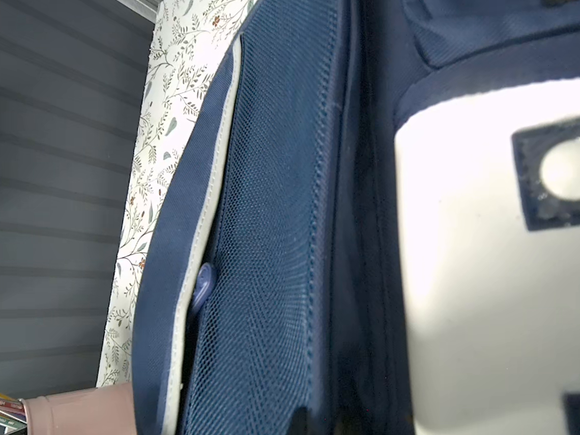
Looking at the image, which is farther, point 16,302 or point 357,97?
point 16,302

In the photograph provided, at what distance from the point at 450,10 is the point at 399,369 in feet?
0.327

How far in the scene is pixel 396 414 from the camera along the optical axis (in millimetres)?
94

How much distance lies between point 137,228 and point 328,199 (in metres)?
0.492

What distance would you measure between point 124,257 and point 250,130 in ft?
1.492

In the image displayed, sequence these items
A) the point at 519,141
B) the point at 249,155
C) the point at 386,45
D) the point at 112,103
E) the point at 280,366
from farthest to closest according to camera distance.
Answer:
1. the point at 112,103
2. the point at 249,155
3. the point at 386,45
4. the point at 280,366
5. the point at 519,141

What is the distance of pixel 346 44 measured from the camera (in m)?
0.114

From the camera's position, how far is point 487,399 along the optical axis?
7.7cm

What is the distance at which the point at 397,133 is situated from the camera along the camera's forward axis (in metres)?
0.108

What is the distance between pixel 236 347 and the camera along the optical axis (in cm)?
12.5

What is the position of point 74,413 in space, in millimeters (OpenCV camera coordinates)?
(-226, 196, 385)

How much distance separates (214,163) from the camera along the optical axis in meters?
0.178

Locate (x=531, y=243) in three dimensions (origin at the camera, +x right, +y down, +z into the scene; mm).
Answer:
(58, 6, 75)

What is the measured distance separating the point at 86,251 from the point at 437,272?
599mm

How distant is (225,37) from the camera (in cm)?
45.5

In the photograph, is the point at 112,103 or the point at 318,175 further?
the point at 112,103

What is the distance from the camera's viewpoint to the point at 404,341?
99mm

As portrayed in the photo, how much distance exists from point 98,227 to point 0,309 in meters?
0.155

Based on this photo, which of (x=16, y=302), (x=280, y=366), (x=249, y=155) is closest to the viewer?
(x=280, y=366)

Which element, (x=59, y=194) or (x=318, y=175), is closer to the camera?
(x=318, y=175)

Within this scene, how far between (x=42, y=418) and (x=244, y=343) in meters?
0.368

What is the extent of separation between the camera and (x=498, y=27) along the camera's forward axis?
8.8cm

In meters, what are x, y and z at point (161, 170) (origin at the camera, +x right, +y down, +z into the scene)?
(-0.178, -0.061, 0.516)
